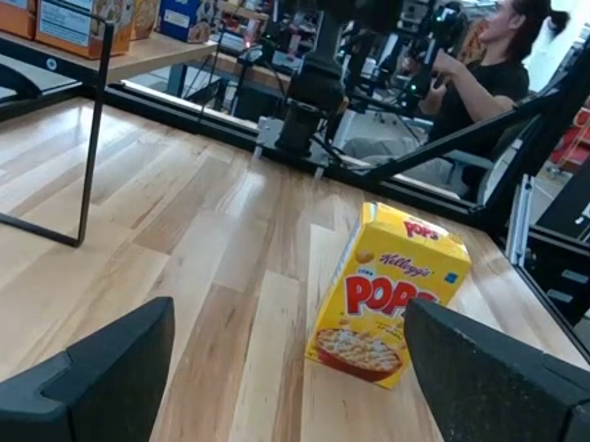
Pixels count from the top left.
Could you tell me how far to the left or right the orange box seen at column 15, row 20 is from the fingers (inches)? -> 7.1 in to the left
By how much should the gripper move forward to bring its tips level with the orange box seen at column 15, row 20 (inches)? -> 9.4 in
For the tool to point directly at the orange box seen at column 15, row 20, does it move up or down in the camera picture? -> Up
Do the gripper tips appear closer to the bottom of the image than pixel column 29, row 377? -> No
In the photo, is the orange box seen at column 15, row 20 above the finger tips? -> Yes
